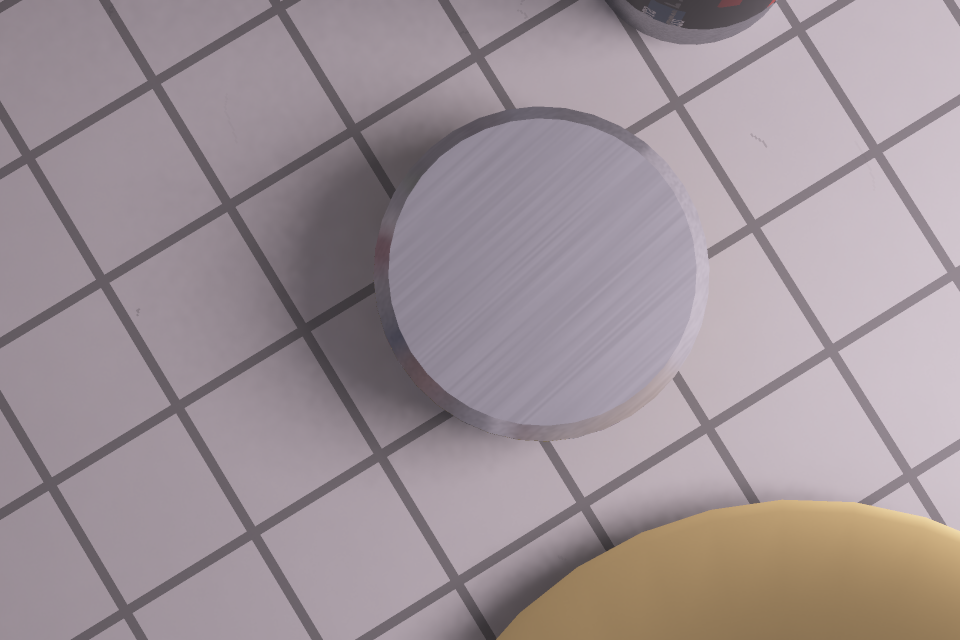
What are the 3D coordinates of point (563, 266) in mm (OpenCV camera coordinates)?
(21, -13, 305)

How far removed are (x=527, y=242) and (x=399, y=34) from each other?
0.080 m

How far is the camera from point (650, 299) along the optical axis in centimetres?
30.4

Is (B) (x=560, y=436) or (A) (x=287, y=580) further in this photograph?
(A) (x=287, y=580)

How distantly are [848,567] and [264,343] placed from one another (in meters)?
0.169

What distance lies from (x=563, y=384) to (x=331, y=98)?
0.352 ft

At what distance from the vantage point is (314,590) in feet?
1.097

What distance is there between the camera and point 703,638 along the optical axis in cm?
32.5

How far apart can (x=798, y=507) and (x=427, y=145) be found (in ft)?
0.461

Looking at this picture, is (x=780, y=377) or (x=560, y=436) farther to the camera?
(x=780, y=377)

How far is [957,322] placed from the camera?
0.340m

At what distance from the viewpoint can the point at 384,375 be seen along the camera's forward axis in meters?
0.338

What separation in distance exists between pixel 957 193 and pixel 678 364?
102 mm

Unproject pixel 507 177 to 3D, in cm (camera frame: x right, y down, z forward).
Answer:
(0.7, -3.6, 30.6)

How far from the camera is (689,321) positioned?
0.304 meters

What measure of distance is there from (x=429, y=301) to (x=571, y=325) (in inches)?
1.41

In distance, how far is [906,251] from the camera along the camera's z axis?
34.1cm

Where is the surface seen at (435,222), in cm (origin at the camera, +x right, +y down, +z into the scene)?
(-1.1, -2.4, 30.5)

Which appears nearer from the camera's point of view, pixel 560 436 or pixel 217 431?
pixel 560 436

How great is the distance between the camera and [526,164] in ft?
1.004

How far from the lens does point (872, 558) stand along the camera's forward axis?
0.323m
